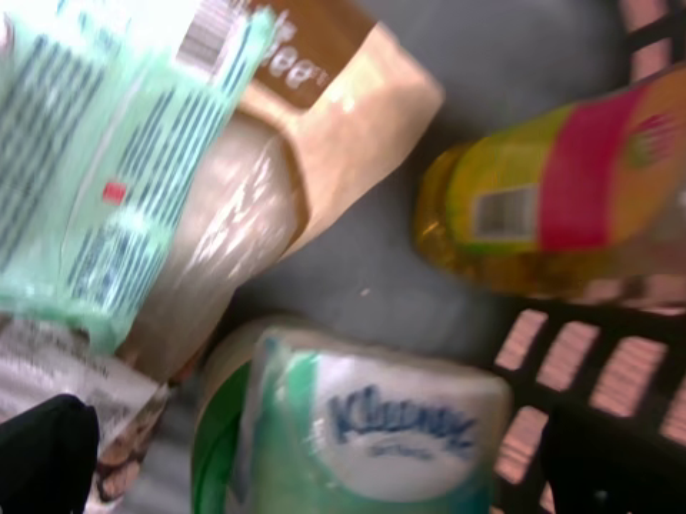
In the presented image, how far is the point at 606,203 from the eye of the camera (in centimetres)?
11.5

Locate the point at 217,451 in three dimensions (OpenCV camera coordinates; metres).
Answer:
(-0.029, 0.045, 0.106)

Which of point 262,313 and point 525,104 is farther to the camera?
point 525,104

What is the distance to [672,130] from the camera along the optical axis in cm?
10.1

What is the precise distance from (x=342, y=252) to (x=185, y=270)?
0.231 ft

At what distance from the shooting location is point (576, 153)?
0.414 ft

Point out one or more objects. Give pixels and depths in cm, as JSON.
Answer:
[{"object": "bottle", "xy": [595, 170], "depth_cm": 11.9}, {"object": "green packet", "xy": [52, 157], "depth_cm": 11.5}, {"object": "brown bag", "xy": [343, 106], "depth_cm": 17.8}, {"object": "tissue pack", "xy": [368, 420], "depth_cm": 8.2}]

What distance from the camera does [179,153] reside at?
134mm

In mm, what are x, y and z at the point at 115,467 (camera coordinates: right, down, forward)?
(-81, 75, 158)

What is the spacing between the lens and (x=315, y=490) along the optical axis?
0.260 feet

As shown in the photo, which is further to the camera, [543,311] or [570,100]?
[570,100]

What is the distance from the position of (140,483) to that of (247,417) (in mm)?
125

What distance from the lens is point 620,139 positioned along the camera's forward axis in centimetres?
11.4

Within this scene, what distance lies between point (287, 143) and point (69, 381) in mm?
107

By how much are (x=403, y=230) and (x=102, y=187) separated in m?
0.126

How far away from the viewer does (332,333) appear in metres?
0.197

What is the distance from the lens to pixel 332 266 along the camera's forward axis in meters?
0.197

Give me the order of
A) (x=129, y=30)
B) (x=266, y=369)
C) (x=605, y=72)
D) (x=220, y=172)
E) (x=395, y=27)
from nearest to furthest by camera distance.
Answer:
(x=266, y=369)
(x=129, y=30)
(x=220, y=172)
(x=395, y=27)
(x=605, y=72)
